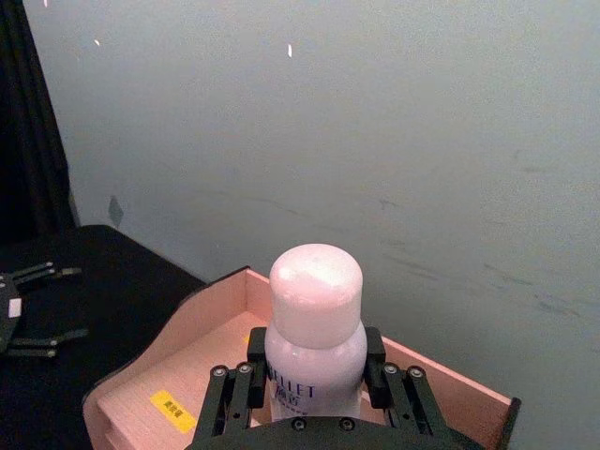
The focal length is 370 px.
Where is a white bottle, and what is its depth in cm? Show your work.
Position in the image: (315, 342)
Endpoints: (266, 333), (364, 329)
Span in pixels = √((364 - 266)² + (333 - 329)²) = 98 px
True span ≈ 3.7 cm
Depth = focal length × true span / span in pixels = 370 × 3.7 / 98 = 14.0 cm
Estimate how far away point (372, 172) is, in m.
0.377
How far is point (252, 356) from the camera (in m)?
0.146
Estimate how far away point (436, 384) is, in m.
0.287
